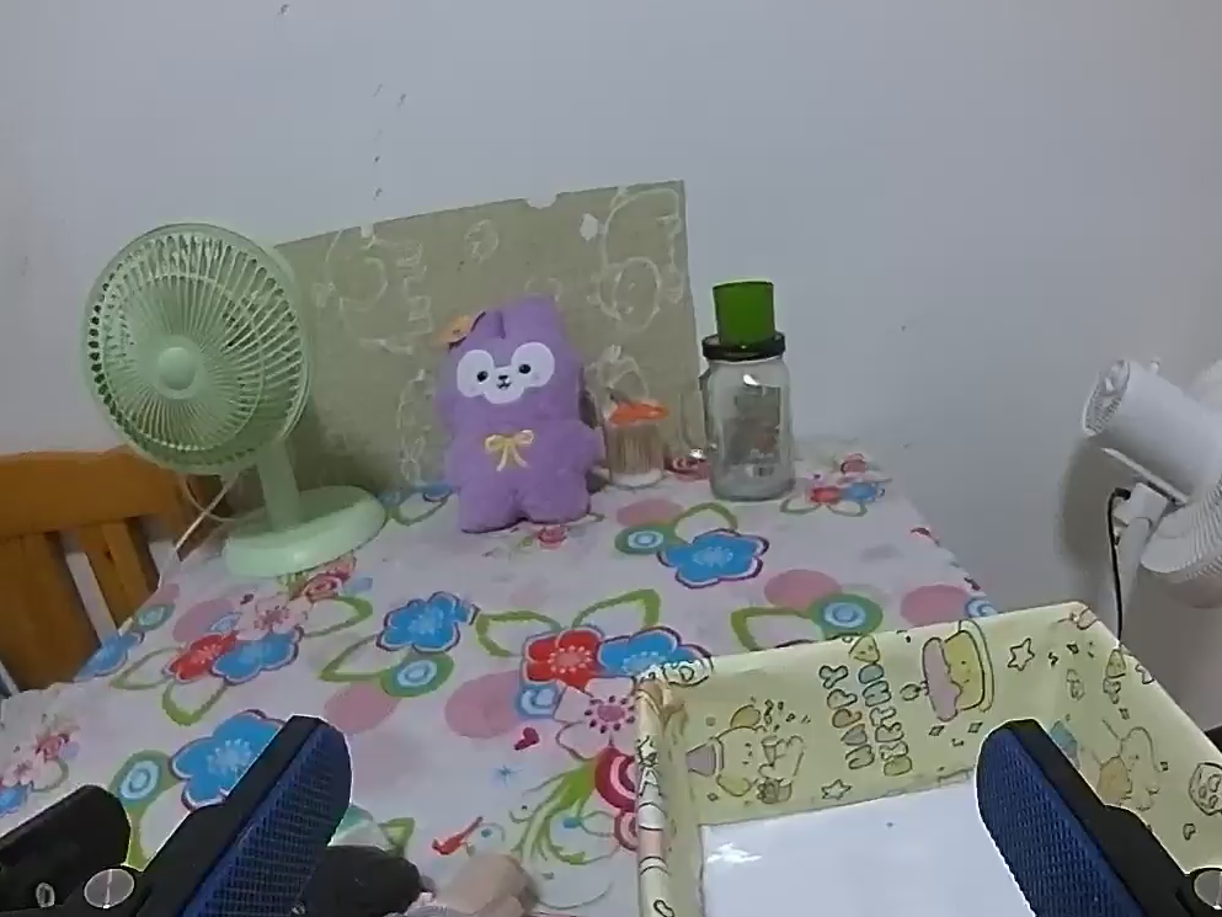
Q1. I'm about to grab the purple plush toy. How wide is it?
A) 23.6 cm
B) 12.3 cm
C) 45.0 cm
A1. B

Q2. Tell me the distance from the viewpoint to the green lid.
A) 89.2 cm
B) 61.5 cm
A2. B

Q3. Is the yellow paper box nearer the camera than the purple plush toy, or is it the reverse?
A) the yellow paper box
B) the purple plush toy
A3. A

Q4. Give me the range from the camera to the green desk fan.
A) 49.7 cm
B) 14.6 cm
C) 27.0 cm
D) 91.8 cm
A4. A

